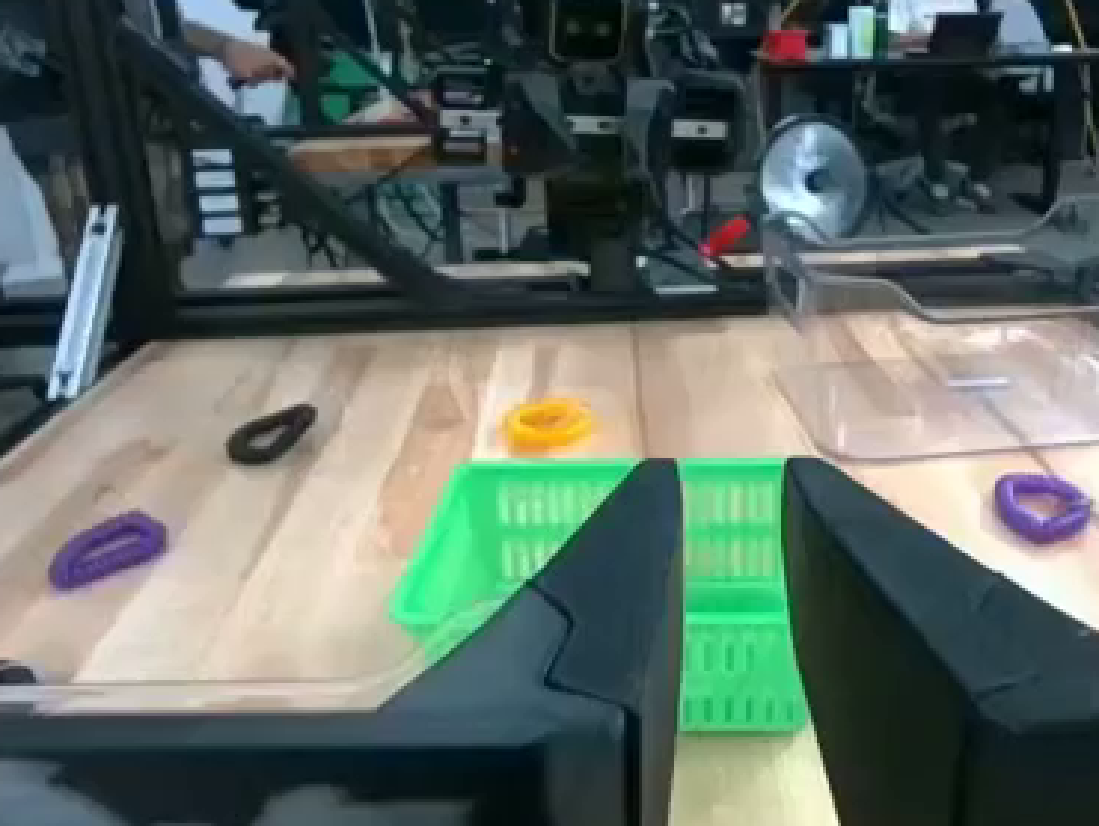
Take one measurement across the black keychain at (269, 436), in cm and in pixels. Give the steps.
Real span ≈ 5.7 cm
Edge pixels: (229, 457), (316, 413)
Apparent span = √((316 - 229)² + (457 - 413)²) = 97 px
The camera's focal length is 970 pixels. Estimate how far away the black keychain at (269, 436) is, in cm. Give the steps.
Distance = focal length · real span / apparent span = 970 · 5.7 / 97 = 57.0 cm
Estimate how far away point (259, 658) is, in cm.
38.2
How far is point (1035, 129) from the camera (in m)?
3.580
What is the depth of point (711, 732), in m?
0.336
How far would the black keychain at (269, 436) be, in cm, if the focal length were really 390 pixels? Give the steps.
Distance = focal length · real span / apparent span = 390 · 5.7 / 97 = 22.9 cm
